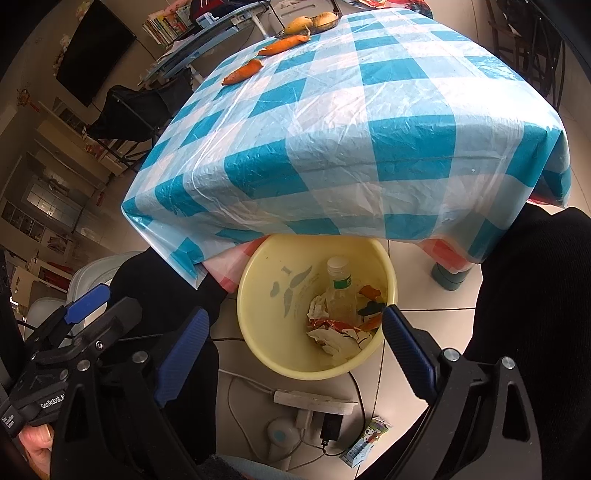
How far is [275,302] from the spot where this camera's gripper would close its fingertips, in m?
0.264

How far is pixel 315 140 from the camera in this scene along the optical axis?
130mm

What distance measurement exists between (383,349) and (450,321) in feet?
0.519

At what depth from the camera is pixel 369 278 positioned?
0.382 m

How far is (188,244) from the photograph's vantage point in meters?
0.307

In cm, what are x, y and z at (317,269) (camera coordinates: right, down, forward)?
(4.2, 4.1, 43.5)

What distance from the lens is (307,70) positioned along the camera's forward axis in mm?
190

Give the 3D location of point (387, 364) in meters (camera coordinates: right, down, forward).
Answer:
(0.192, 0.243, 0.401)

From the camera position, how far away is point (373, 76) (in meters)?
0.137

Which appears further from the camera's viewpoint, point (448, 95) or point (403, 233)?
point (403, 233)

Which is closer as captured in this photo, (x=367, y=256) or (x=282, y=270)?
(x=367, y=256)

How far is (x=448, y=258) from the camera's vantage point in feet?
0.892

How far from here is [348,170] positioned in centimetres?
14.4

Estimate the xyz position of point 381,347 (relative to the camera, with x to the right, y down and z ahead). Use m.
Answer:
(0.181, 0.208, 0.421)

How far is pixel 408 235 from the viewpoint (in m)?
0.231

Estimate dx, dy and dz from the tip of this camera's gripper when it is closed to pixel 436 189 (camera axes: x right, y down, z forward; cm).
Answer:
(10.7, -8.1, 1.7)

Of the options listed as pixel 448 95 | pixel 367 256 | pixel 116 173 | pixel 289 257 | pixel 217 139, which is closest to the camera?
pixel 448 95

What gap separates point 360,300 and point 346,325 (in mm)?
59

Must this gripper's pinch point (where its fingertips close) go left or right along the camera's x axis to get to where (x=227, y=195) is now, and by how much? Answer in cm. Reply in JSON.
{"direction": "left", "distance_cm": 6.1}

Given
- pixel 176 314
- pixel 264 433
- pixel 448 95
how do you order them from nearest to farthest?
1. pixel 448 95
2. pixel 176 314
3. pixel 264 433

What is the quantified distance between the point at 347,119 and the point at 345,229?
0.139 metres

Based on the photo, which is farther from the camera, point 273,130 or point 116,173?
point 116,173

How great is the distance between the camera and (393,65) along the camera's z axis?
135 millimetres

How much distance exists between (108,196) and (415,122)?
320.6 centimetres

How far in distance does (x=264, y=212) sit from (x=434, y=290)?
403mm

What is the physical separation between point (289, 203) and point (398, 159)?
0.330 feet

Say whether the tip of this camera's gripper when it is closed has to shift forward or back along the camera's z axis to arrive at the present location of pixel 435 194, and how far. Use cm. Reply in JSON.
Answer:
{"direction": "forward", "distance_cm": 2.2}
